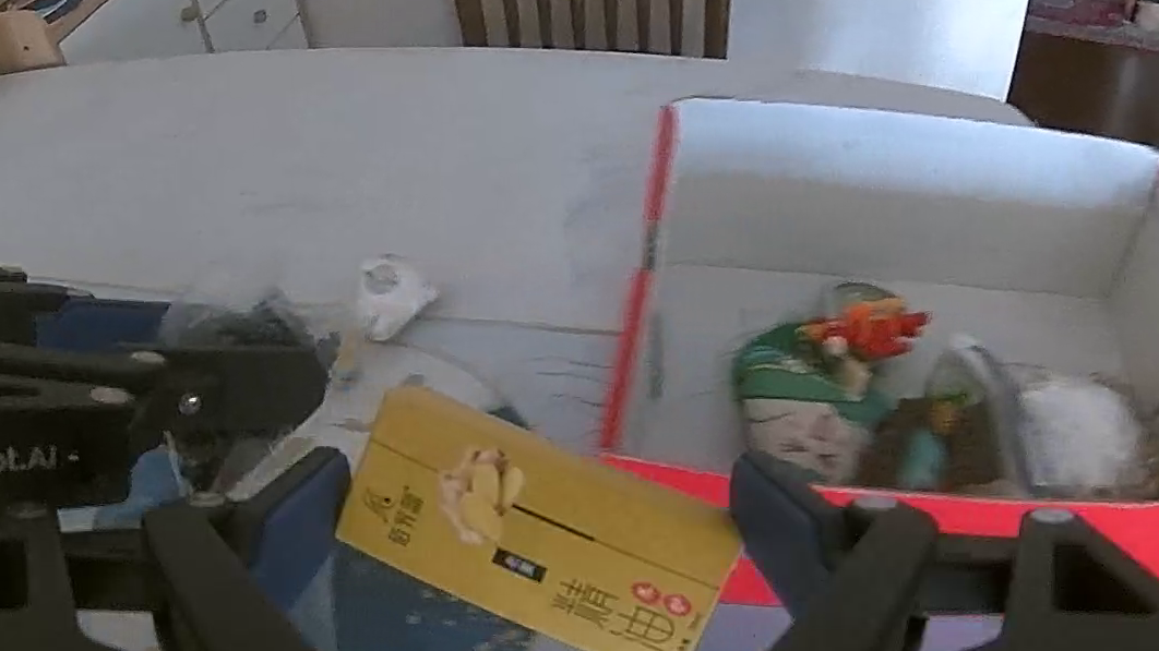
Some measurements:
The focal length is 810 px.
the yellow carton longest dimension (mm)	62
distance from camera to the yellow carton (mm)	124
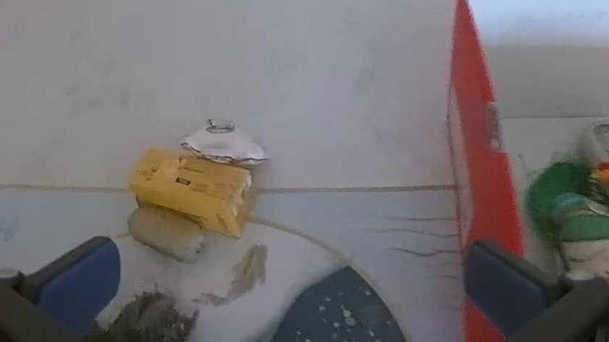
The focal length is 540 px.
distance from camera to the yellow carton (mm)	307
